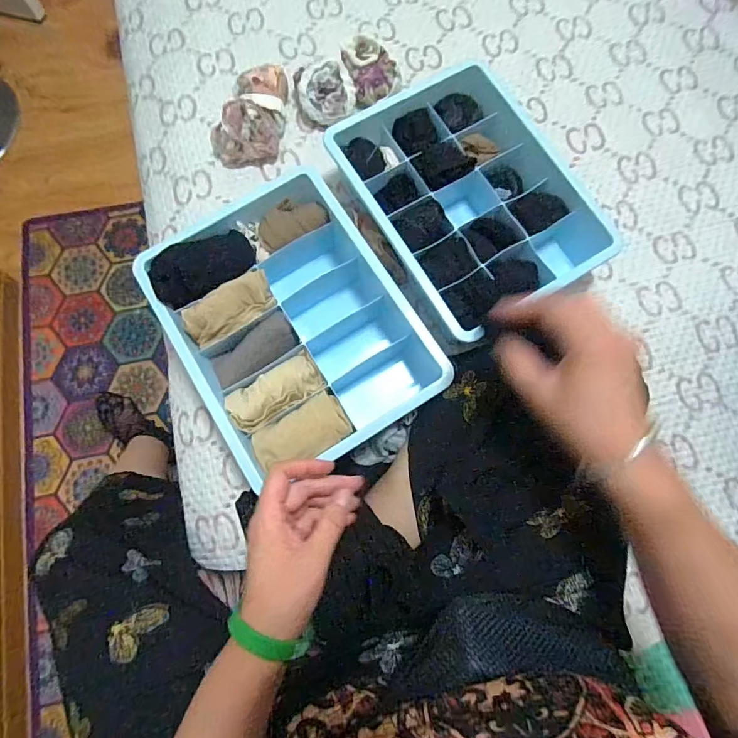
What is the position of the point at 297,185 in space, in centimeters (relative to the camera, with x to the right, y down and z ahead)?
(-8.4, -21.5, 49.7)

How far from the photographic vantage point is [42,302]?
0.983 meters

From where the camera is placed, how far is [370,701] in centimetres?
29.3

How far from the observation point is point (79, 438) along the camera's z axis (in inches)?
36.65

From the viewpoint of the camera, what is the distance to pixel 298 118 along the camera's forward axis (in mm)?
592

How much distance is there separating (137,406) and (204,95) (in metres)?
0.650

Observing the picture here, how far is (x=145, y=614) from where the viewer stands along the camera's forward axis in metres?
0.420

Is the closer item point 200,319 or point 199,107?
point 200,319

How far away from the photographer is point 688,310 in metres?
0.538

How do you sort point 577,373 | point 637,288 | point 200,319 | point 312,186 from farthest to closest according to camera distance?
point 637,288 → point 312,186 → point 200,319 → point 577,373

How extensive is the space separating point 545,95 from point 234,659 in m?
0.745

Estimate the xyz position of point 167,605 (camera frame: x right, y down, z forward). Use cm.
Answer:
(-20.2, 23.7, 42.5)

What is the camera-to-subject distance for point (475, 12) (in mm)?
635

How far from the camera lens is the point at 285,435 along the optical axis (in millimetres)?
437

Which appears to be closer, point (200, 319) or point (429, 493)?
point (429, 493)

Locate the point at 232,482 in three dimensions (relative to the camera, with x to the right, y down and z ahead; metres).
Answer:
(-0.158, 0.132, 0.491)

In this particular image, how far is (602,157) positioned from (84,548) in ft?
2.702

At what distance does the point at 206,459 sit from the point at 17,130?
3.815ft

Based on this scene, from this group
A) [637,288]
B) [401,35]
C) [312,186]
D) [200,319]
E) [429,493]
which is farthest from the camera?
[401,35]

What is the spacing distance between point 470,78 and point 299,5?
0.303 meters

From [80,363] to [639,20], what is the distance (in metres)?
1.226

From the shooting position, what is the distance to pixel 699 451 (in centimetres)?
49.2

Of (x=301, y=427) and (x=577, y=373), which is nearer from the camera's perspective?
(x=577, y=373)
